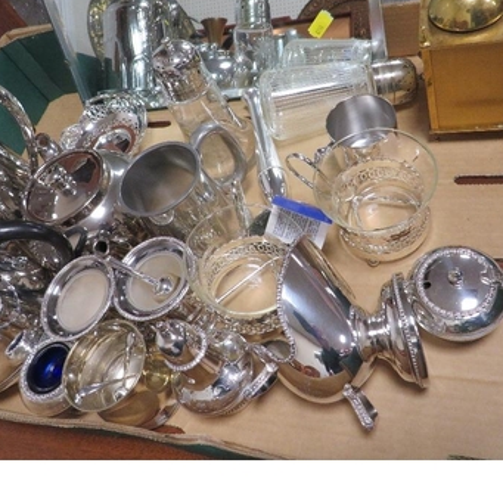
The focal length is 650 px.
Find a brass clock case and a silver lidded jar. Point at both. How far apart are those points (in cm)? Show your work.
Brass clock case: at (468, 2), depth ≈ 55.2 cm
Silver lidded jar: at (199, 102), depth ≈ 63.5 cm
Gap in the image plane ≈ 25.0 cm
Depth gap = 63.5 - 55.2 = 8.3 cm
Distance = sqrt(gap in the image plane^2 + depth gap^2) = sqrt(25.0^2 + 8.3^2) = 26.3 cm
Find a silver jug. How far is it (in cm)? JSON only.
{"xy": [341, 334], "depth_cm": 47.6}
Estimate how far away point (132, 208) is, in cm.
52.8
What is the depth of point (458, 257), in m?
0.52
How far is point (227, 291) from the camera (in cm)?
55.4
